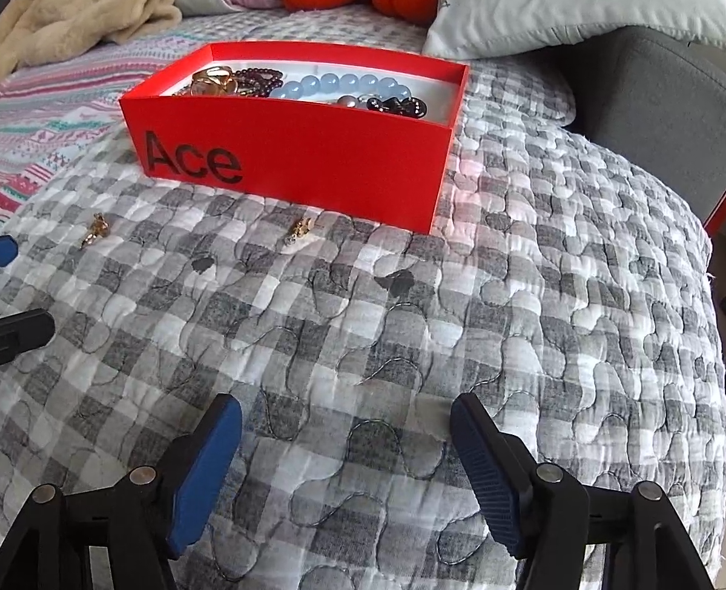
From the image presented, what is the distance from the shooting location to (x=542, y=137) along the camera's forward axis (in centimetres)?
24.9

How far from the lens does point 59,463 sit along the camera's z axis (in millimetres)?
93

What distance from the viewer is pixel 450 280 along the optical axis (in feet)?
0.52

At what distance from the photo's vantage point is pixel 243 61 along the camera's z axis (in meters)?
0.21

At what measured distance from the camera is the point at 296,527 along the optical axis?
95 mm

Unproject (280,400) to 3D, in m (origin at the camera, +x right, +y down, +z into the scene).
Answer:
(-0.028, 0.036, 0.122)

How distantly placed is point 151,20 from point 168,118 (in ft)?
2.53

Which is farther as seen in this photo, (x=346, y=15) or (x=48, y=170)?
(x=346, y=15)

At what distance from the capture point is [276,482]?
10.3cm

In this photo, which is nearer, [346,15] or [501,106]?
[501,106]

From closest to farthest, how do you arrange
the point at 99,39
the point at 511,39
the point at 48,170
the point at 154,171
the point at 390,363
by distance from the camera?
the point at 390,363
the point at 154,171
the point at 48,170
the point at 511,39
the point at 99,39

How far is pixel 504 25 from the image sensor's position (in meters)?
0.30

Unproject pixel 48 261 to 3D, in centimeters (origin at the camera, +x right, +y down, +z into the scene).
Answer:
(-17.2, -2.0, 15.0)

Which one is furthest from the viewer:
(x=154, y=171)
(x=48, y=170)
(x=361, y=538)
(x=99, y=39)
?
(x=99, y=39)

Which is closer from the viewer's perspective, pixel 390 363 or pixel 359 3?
pixel 390 363

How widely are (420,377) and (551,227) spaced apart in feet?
0.39

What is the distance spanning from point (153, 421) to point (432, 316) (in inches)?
4.45

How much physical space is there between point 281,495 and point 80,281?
14.1cm

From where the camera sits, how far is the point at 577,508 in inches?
2.29

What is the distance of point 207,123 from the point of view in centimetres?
15.6

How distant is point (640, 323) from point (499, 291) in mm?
83

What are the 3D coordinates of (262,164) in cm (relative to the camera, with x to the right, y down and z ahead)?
(-4.9, -6.4, 16.9)

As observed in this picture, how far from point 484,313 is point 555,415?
51mm
